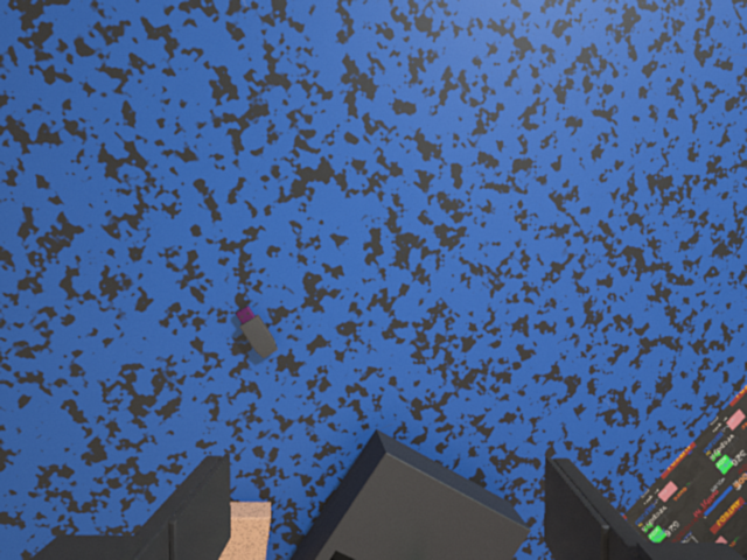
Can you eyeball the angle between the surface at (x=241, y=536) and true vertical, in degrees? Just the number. 90
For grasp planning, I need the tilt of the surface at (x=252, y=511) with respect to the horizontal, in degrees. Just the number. 89
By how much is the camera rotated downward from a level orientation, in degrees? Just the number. 76
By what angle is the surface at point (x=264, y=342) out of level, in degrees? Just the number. 2
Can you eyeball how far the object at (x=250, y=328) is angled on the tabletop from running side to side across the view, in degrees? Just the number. 61
